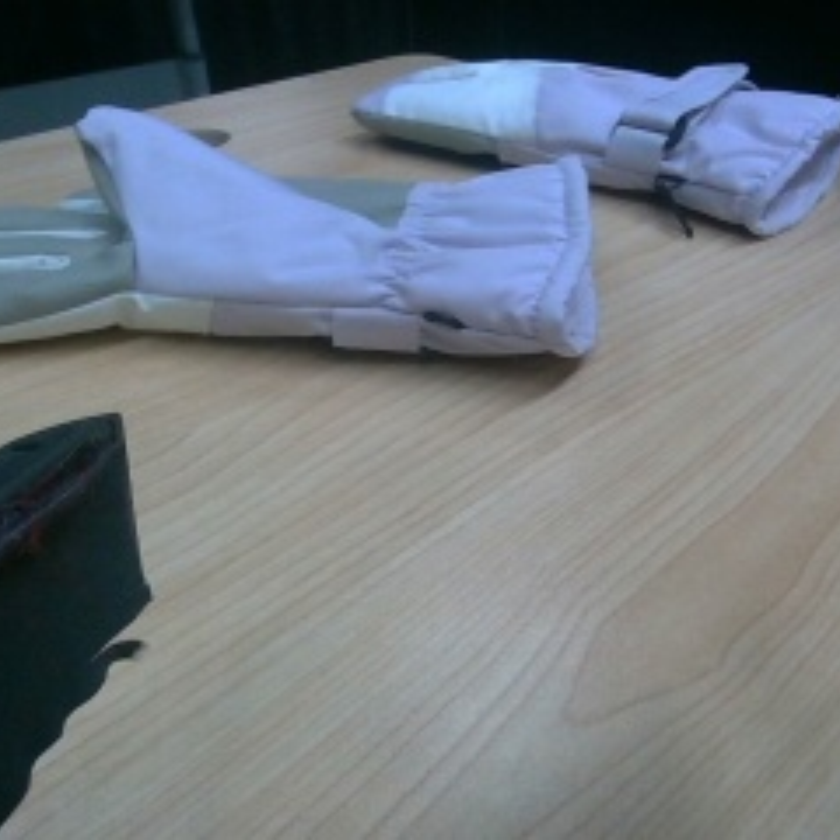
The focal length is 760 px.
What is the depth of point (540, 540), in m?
0.18
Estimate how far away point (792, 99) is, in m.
0.33
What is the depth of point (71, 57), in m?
1.50
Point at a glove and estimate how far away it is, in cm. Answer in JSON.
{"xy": [712, 141], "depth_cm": 31.2}
